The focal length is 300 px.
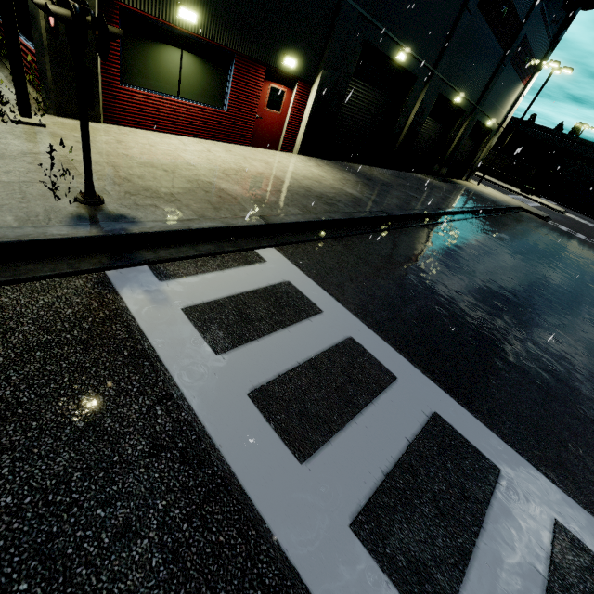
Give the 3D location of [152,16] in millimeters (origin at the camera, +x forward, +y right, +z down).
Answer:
(7004, -3403, -6621)

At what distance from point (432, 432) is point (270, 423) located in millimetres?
1915

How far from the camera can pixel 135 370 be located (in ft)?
9.27

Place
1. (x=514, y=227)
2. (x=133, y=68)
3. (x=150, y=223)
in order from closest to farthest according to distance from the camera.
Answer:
(x=150, y=223) → (x=133, y=68) → (x=514, y=227)

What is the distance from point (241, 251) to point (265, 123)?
26.0ft

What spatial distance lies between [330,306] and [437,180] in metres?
21.1

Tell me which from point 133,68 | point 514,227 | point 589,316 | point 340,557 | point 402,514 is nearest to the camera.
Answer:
point 340,557

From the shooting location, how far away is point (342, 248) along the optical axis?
6746 mm

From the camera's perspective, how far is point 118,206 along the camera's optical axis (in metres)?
4.56

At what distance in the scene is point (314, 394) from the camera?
3268mm

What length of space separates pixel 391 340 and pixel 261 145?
9.71 meters

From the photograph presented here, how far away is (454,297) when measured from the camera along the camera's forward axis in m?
6.58

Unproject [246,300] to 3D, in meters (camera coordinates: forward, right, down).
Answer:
(4.19, -0.71, 0.05)

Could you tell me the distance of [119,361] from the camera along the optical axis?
2.85 m

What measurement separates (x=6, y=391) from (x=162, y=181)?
4622 mm

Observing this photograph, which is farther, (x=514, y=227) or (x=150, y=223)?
(x=514, y=227)

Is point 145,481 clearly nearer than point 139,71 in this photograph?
Yes

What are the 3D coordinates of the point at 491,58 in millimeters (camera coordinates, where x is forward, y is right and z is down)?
(18422, 12061, -14766)

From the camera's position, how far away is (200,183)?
6395 millimetres

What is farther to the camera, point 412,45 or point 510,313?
point 412,45

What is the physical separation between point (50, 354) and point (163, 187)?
3.95m

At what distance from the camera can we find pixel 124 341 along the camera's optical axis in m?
3.04

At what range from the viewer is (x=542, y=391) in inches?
187
